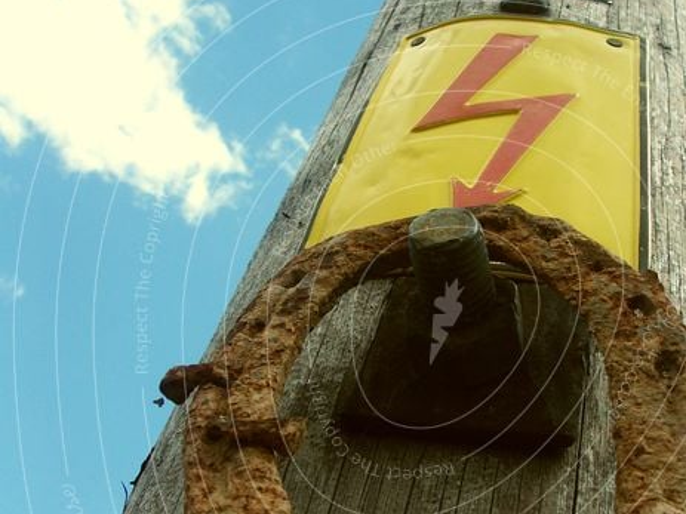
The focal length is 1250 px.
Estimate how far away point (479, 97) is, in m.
0.477
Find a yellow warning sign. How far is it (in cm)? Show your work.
Location: (503, 129)
Edges: (345, 150), (642, 117)
Size in the image = √((642 − 345)² + (150 − 117)²) = 299 px
Real size ≈ 11.2 cm
Depth = focal length × real size / size in the image = 1250 × 11.2 / 299 = 46.8 cm
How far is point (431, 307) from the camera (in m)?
0.374
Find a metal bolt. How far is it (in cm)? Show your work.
Location: (452, 259)
Edges: (428, 211), (482, 316)
Size in the image = √((482 − 428)² + (316 − 211)²) = 118 px
Real size ≈ 3.4 cm
Depth = focal length × real size / size in the image = 1250 × 3.4 / 118 = 36.0 cm
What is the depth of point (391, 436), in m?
0.375
